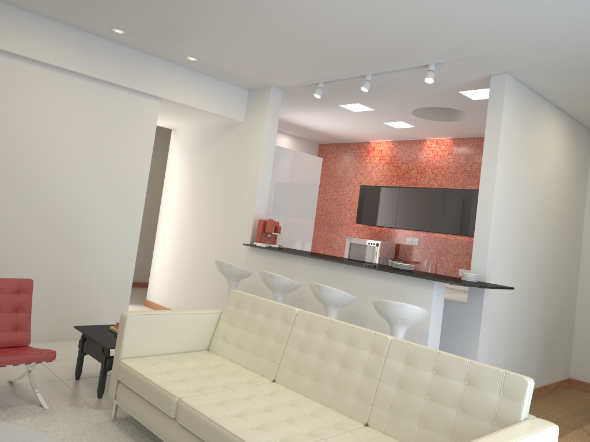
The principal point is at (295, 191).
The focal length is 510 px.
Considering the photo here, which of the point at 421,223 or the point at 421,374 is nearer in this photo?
the point at 421,374

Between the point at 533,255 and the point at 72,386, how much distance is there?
4578 mm

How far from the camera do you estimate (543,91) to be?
5233 millimetres

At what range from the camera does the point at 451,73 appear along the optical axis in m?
5.06

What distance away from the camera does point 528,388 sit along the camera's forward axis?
7.73ft

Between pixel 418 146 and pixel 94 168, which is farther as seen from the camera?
pixel 418 146

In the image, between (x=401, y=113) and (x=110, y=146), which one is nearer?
(x=110, y=146)

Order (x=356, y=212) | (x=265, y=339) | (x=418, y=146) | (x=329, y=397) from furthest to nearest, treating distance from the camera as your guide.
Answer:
(x=356, y=212) → (x=418, y=146) → (x=265, y=339) → (x=329, y=397)

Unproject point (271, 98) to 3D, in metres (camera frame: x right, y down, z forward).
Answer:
(-0.30, -1.15, 6.36)

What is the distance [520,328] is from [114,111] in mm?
4865

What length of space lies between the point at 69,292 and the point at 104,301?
0.41 metres

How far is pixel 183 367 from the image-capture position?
3.49m

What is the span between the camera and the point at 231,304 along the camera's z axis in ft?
13.1

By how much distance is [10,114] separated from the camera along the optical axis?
4879 mm

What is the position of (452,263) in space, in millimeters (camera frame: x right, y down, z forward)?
(2350, 1093, 7634)

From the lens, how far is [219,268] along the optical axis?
224 inches

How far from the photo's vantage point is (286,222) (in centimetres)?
685

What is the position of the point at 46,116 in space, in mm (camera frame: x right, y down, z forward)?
(-2482, -745, 5103)

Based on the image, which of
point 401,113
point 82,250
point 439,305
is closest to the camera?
point 439,305

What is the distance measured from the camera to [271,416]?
2.78 meters

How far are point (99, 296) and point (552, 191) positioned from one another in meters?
5.13

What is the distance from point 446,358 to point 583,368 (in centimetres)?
462

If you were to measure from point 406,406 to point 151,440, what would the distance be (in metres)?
1.68
